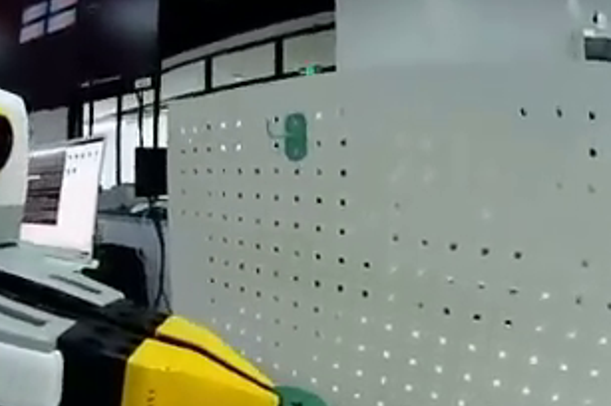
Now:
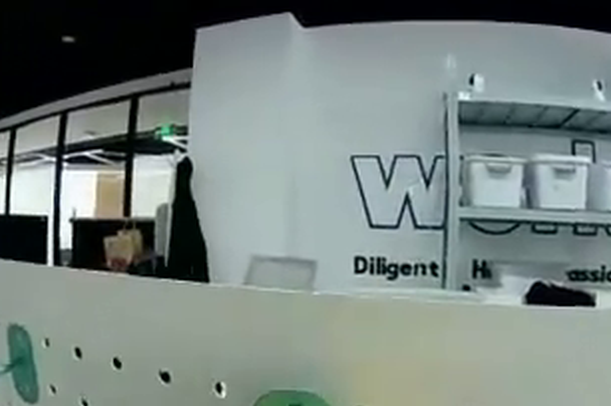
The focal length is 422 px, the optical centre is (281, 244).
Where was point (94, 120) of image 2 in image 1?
[239, 63]
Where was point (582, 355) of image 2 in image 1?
[577, 77]
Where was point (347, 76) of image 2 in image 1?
[481, 14]
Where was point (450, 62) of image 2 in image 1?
[573, 1]
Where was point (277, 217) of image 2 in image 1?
hidden
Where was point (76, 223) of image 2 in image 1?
hidden
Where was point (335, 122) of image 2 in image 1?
[473, 58]
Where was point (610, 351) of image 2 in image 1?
[590, 76]
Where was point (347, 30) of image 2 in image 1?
out of view
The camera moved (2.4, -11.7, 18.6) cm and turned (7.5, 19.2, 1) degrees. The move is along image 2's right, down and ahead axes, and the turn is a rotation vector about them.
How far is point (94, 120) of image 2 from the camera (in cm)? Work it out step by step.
Match in image 1: (239, 63)
Lens distortion: too large to triangulate
Depth by eye ≈ 390.5 cm
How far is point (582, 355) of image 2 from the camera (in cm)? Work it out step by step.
Match in image 1: (577, 77)
Lens distortion: too large to triangulate
Depth by eye ≈ 10.1 cm
